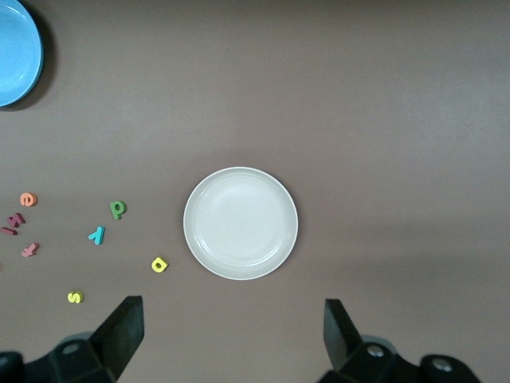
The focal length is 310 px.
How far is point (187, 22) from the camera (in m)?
0.531
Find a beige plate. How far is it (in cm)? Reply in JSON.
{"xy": [241, 223], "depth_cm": 55.1}
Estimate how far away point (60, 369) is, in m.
0.096
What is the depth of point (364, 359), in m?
0.100
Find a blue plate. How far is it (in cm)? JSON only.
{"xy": [12, 52], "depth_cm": 55.2}
